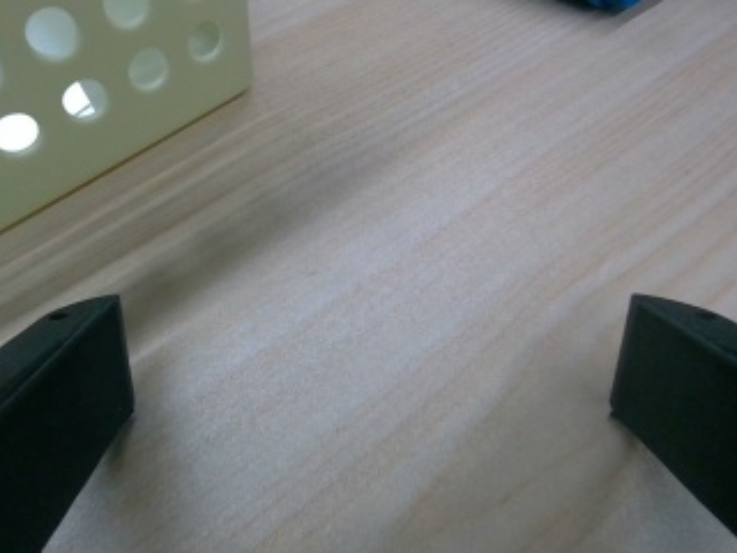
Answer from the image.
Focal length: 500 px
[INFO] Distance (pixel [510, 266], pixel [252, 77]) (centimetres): 8.2
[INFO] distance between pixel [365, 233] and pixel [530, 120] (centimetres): 5.9
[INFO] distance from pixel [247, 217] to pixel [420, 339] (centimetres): 4.9
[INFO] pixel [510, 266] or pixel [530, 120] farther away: pixel [530, 120]
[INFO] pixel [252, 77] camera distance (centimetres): 13.1
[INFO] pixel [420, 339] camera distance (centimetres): 10.5
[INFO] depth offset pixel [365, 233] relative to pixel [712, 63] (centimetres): -3.7
